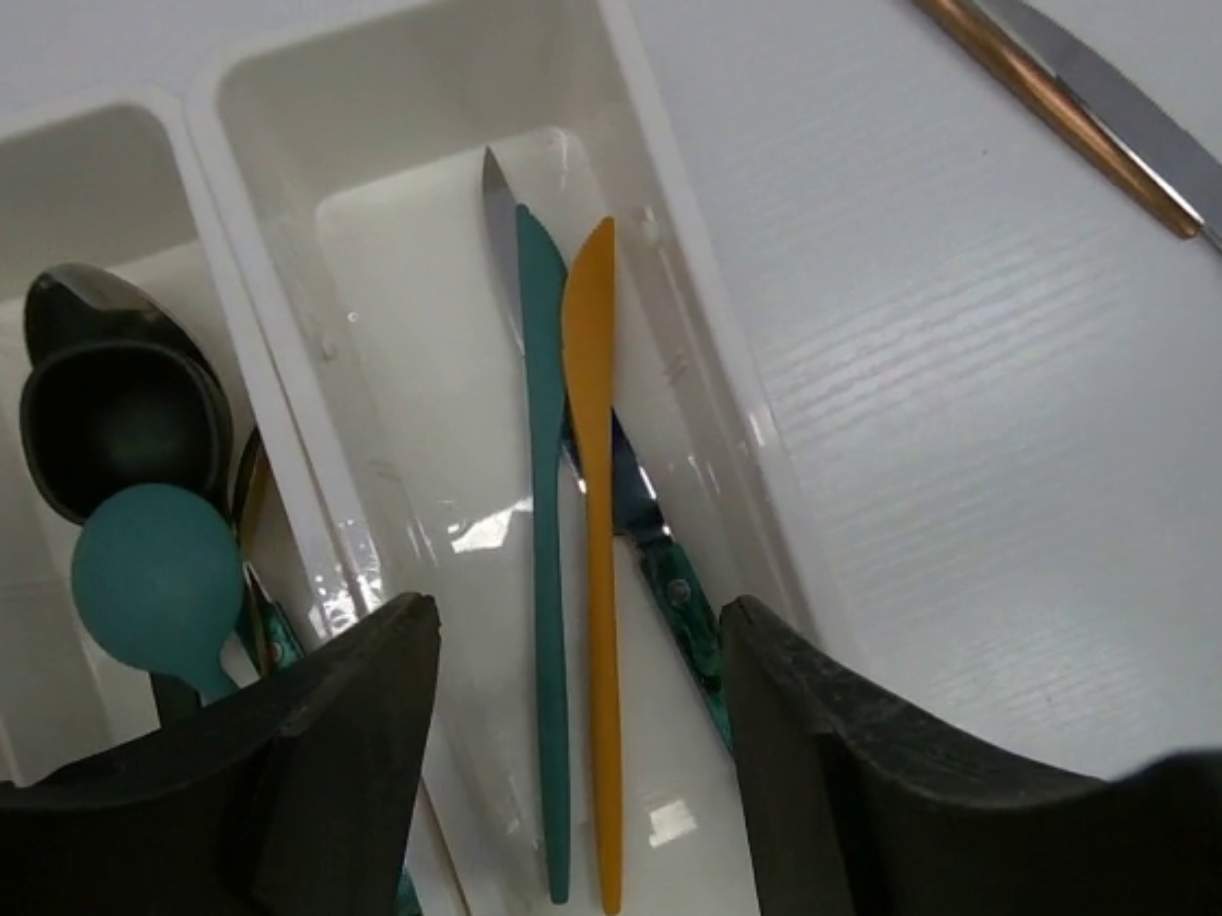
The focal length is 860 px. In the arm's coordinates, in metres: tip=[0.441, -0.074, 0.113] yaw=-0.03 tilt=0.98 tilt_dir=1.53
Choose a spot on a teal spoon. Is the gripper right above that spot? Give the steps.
Teal spoon: at (156, 560)
Going straight down, the gripper lands at: (584, 601)
Offset right in the picture ~ -0.097 m
Offset up in the picture ~ 0.010 m
Picture right, in the arm's axes = (cos(yaw), sin(yaw)) = (cos(-0.03), sin(-0.03)) = (1.000, -0.030)
Picture up, in the arm's axes = (-sin(yaw), cos(yaw)) = (0.030, 1.000)
Move = offset right * picture right + offset up * picture up = -0.097 * (1.000, -0.030) + 0.010 * (0.030, 1.000) = (-0.097, 0.013) m
New position = tip + move = (0.441, -0.074) + (-0.097, 0.013) = (0.344, -0.061) m
Length of the move = sqrt((-0.097)**2 + 0.013**2) = 0.098 m
Lined up (within 0.02 m)? 0.098 >= 0.02, so no
